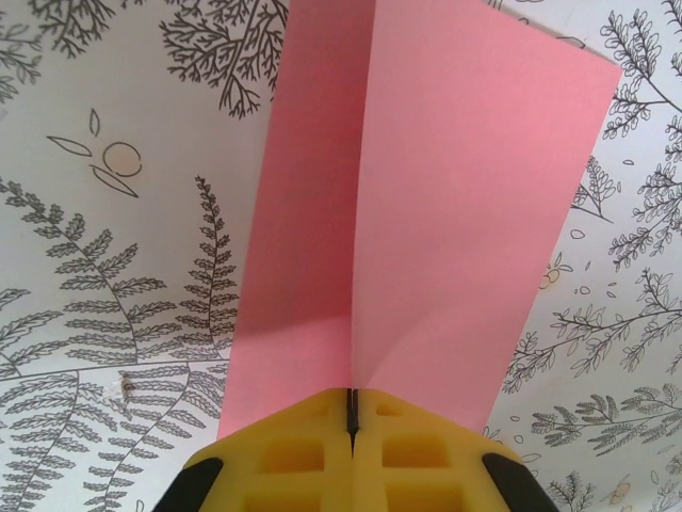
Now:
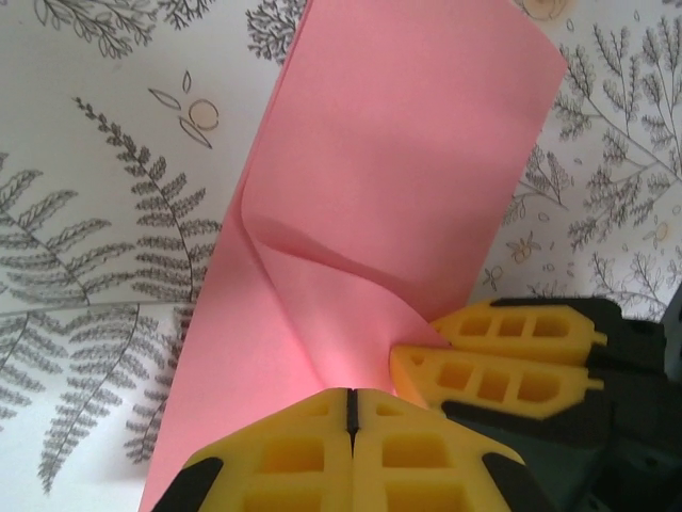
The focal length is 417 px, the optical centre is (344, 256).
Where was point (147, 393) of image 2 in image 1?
[102, 454]
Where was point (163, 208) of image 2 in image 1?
[89, 270]
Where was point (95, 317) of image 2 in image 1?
[30, 387]
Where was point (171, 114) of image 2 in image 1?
[80, 163]
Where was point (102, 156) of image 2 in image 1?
[7, 219]
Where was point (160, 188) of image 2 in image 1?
[81, 248]
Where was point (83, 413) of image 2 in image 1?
[34, 478]
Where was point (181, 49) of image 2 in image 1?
[81, 82]
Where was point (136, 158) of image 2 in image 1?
[47, 218]
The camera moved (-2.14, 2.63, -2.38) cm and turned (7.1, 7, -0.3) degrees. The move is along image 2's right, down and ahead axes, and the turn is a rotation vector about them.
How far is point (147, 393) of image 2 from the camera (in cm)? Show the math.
Match in image 1: (102, 454)
Lens distortion: small
With the camera's turn undone = (102, 454) rotated by (-7.1, -7, 0.3) degrees = (5, 542)
Disparity in y = 542 - 393 = 149 px
Pixels from centre = 542 - 256 = 286 px
Depth = (focal length * move down - pixels from centre * move ahead) / disparity = (417 * 2.63 - 286 * (-2.38)) / 149 = (1096.71 - (-680.68)) / 149 = 1777.39 / 149 = 11.9 cm
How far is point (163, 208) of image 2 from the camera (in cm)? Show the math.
Match in image 1: (89, 270)
Lens distortion: small
With the camera's turn undone = (89, 270) rotated by (-7.1, -7, 0.3) degrees = (9, 324)
Disparity in x = 9 - 163 = -154 px
Pixels from centre = 9 - 344 = -335 px
Depth = (focal length * move right - pixels from centre * move ahead) / disparity = (417 * (-2.14) - (-335) * (-2.38)) / (-154) = (-892.38 - 797.3) / (-154) = -1689.68 / (-154) = 11.0 cm
